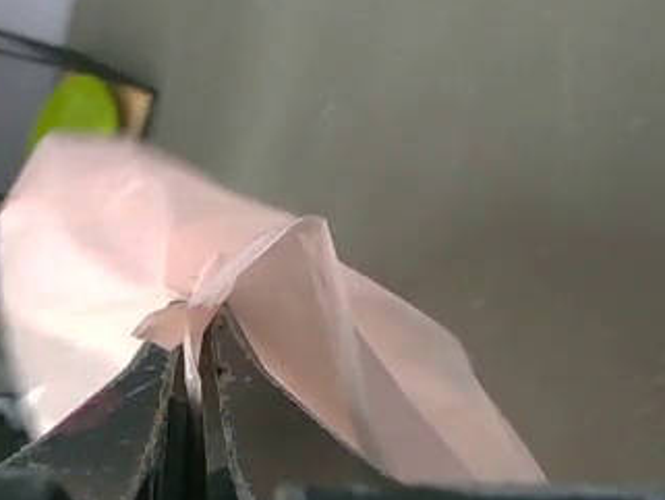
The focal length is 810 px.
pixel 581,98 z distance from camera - 42.3 cm
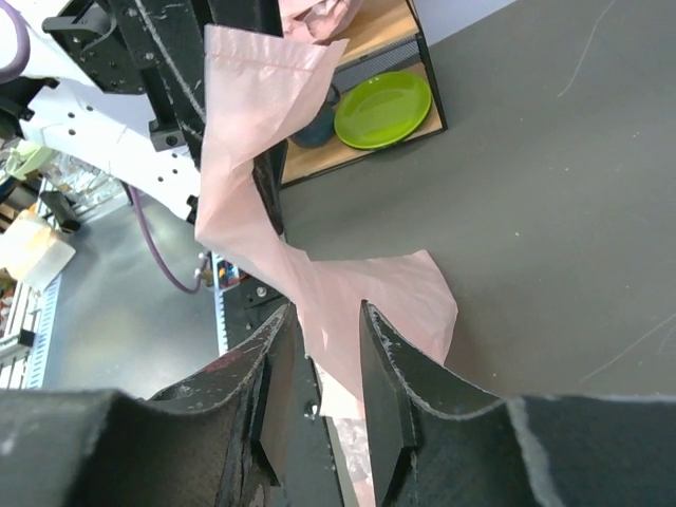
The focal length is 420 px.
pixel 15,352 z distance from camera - 71.2 cm
